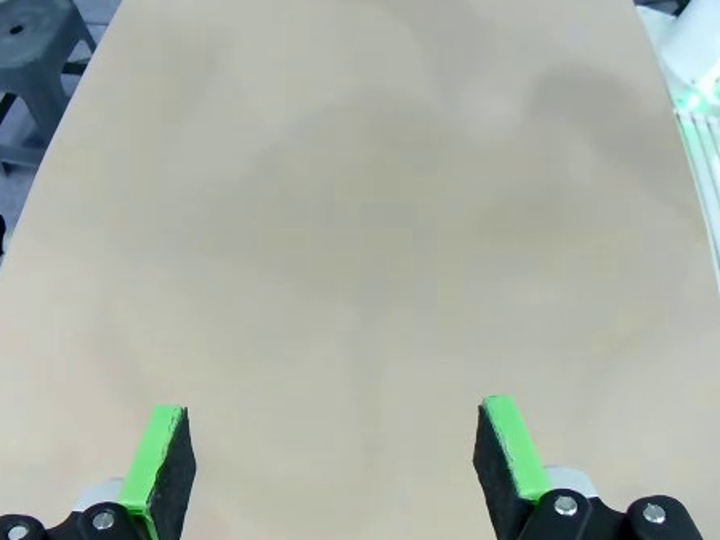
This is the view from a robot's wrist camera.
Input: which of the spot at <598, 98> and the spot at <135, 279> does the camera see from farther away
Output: Probably the spot at <598, 98>.
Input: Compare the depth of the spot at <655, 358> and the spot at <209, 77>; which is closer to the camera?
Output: The spot at <655, 358> is in front.
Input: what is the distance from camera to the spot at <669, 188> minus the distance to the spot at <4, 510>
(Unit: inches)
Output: 7.3 inches farther.
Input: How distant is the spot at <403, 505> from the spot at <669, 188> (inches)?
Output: The distance is about 15.0 inches.
